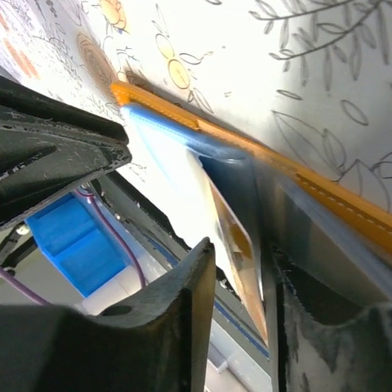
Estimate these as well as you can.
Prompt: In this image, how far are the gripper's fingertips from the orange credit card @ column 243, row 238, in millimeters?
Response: ~11 millimeters

